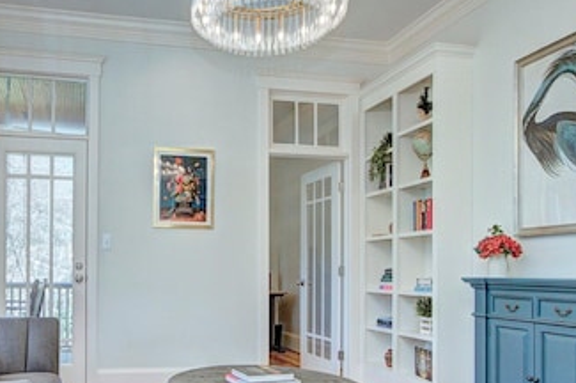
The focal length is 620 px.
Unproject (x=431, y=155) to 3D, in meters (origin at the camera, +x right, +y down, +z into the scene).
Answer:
(1.00, -0.24, 4.47)

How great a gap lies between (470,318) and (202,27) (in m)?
2.53

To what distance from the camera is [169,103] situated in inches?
199

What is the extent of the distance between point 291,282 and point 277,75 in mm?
2868

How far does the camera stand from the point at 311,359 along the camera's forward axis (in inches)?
229

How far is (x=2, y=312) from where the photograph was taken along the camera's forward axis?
4.51 metres

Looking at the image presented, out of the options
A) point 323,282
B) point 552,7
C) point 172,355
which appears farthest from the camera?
point 323,282

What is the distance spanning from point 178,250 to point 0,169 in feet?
4.79

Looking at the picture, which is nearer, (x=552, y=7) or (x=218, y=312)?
(x=552, y=7)

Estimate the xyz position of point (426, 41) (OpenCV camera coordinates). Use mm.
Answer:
(1070, -1148, 5076)

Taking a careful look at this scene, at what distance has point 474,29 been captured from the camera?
14.6 feet

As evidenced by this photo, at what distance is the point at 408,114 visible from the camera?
16.1ft

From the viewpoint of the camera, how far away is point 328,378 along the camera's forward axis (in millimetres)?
2844

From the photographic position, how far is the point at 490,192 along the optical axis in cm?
415

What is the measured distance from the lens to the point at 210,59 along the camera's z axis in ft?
17.0

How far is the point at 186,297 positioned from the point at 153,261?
0.39m

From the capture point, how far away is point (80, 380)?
459cm

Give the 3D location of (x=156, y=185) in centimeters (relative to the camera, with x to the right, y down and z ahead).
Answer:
(-104, -4, 492)

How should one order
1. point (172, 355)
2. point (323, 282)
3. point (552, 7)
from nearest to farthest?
point (552, 7), point (172, 355), point (323, 282)

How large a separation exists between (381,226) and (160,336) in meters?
2.04

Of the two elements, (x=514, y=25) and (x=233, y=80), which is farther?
(x=233, y=80)

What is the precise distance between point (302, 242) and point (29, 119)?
278 centimetres
